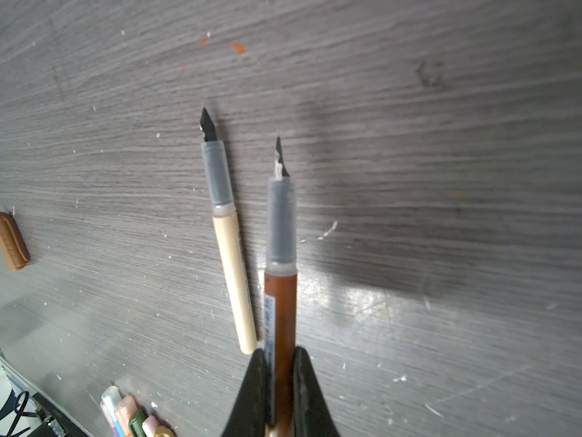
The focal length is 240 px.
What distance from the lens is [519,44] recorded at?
69 millimetres

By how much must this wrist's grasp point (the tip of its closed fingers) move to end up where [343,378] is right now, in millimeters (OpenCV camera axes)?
(30, 28, 35)

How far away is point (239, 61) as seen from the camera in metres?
0.10

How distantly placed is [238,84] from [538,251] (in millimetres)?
123

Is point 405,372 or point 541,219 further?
point 405,372

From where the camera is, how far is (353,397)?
13.1 cm

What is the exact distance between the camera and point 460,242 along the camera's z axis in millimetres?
89

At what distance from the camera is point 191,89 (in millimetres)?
116

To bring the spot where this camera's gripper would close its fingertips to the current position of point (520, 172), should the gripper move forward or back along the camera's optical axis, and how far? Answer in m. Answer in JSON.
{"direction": "back", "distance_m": 0.018}

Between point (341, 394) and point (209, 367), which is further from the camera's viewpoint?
point (209, 367)

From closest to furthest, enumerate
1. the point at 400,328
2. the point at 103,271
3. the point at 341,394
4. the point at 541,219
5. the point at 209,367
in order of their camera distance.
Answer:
the point at 541,219, the point at 400,328, the point at 341,394, the point at 209,367, the point at 103,271

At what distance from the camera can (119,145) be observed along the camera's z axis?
151 mm

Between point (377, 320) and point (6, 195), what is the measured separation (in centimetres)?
38.5

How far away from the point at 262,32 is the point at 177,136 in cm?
6.5

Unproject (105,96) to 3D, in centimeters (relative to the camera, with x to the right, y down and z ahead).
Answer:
(-11.1, -6.8, 14.3)

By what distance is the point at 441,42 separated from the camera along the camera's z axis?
75 mm

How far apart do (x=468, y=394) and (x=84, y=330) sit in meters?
0.36

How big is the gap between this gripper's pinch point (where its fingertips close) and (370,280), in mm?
47

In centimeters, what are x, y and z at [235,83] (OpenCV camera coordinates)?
(-2.4, -5.5, 10.6)

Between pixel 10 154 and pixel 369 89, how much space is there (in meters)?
0.32

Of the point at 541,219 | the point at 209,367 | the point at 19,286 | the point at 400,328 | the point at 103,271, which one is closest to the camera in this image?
the point at 541,219

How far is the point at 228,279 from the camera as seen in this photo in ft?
0.43

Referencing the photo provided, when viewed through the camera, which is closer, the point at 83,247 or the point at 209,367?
the point at 209,367

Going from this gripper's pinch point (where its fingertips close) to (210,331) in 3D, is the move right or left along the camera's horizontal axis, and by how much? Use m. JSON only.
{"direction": "left", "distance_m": 0.054}

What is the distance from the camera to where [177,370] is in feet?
0.67

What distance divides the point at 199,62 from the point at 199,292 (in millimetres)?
124

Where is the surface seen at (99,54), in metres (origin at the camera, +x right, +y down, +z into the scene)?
(-0.109, -0.086, 0.136)
